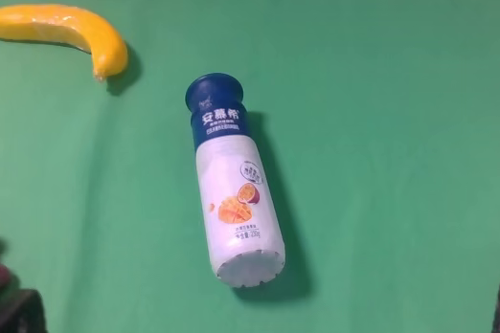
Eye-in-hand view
Query: In standard image pixel coordinates, would the check x(the banana) > x(the bottle at (x=242, y=233)) pass?
Result: no
Query: Suppose a cable pulls the banana and the bottle at (x=242, y=233) toward the lens at the same speed. Does the bottle at (x=242, y=233) arrive first?
Result: yes
Query: If the bottle at (x=242, y=233) were shoved sideways into the banana, which side of the bottle at (x=242, y=233) would take the hit, right or left, as the camera sees it?
Result: left
Query: Starting at the camera, which would the arm touch after the shorter straight move, the bottle at (x=242, y=233) or the banana?
Result: the bottle
